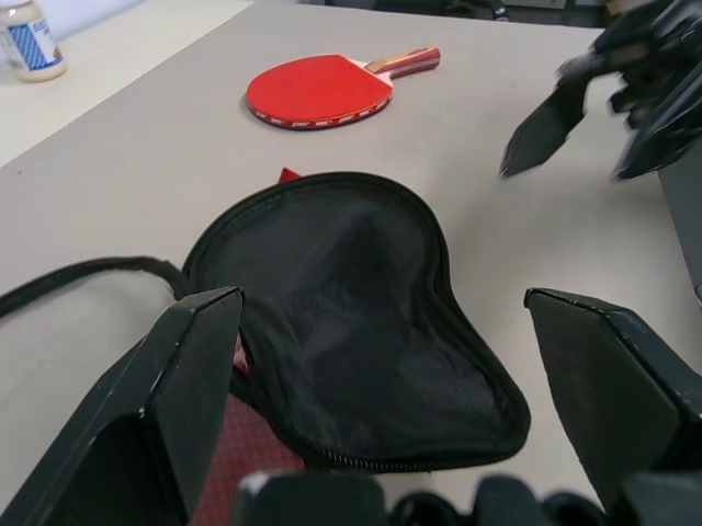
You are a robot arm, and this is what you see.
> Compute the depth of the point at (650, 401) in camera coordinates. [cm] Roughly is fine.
About 6cm from the camera.
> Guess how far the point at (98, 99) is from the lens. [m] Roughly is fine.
I'd estimate 0.51m.
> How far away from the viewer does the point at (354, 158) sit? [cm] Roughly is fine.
I'd say 40cm.
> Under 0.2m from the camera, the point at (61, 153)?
No.
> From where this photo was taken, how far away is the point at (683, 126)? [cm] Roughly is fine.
The point at (683, 126) sits about 17cm away.
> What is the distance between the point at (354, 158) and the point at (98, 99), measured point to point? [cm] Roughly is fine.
Somewhere around 34cm.
